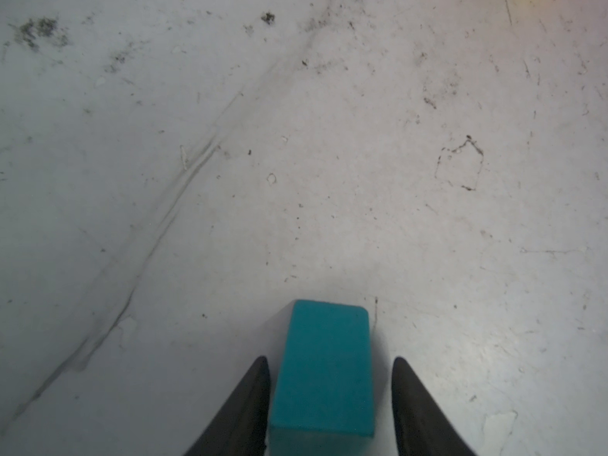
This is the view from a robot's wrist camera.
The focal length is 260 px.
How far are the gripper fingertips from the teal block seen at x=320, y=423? 22mm.
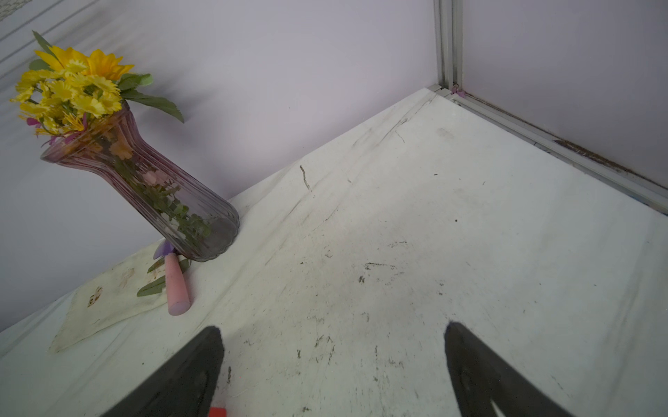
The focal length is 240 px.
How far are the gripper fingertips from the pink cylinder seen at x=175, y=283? 339mm.
